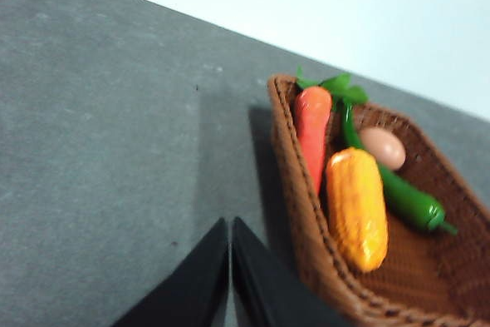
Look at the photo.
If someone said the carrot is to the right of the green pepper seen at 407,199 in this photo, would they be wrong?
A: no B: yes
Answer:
B
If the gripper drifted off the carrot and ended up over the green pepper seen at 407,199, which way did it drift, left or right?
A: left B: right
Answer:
B
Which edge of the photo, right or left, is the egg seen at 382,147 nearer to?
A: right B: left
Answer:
A
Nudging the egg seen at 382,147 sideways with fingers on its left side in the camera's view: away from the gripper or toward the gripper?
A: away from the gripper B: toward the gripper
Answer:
A
